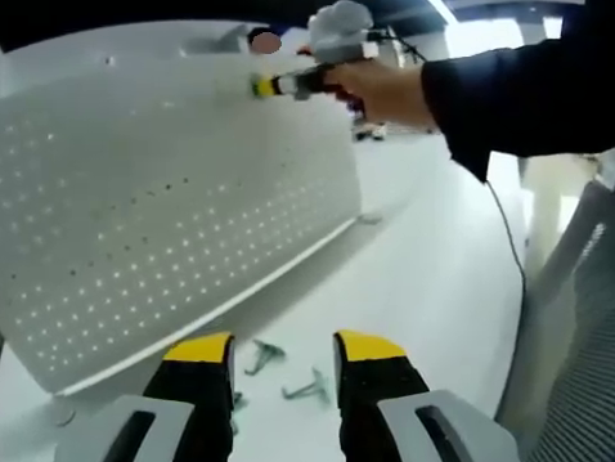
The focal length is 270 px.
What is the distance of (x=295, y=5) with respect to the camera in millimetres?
2749

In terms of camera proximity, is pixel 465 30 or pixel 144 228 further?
pixel 465 30

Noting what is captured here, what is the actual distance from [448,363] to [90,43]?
3.16 m

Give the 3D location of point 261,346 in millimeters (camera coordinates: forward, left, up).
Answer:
(311, 53, -143)

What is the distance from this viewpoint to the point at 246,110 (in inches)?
14.64

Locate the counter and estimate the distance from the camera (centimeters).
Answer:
[430, 291], 35.3 centimeters

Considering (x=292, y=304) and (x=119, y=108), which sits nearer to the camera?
(x=119, y=108)

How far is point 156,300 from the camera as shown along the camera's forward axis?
31.0 centimetres

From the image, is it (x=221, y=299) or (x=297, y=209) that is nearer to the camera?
(x=221, y=299)

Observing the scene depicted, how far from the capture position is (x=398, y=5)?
10.651 feet

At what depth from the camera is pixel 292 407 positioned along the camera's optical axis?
22.9 centimetres

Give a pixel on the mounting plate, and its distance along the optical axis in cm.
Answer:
(147, 214), 28.9 cm

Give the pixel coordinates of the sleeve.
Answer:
(520,103)

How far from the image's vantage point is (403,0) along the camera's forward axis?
309.9 cm

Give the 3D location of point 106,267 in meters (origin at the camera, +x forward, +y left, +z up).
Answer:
(0.256, 0.233, -0.048)

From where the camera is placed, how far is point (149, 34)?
192.6 cm

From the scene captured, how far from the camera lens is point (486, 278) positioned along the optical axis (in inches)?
13.27

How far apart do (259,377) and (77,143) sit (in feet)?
1.08

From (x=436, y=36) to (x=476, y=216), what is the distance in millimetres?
5389

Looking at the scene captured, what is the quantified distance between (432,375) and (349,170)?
1.516 ft
